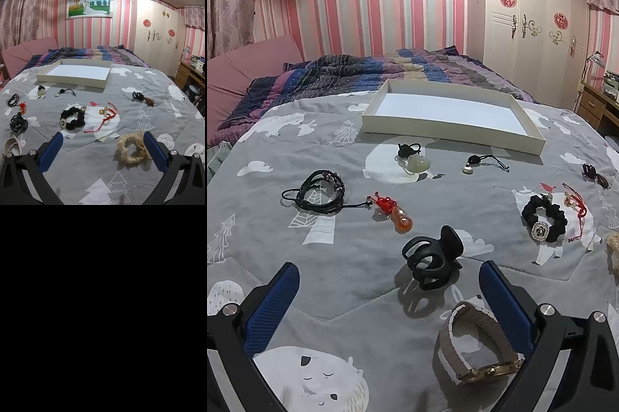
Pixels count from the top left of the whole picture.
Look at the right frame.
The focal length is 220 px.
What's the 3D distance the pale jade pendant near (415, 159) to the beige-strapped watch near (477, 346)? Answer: 24.5cm
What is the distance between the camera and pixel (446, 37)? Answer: 221.6cm
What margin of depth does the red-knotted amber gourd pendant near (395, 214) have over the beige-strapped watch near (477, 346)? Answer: 8.8cm
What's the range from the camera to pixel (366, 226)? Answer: 23.5cm
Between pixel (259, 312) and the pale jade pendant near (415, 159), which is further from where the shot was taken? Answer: The pale jade pendant near (415, 159)
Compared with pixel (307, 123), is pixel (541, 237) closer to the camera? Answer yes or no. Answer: Yes
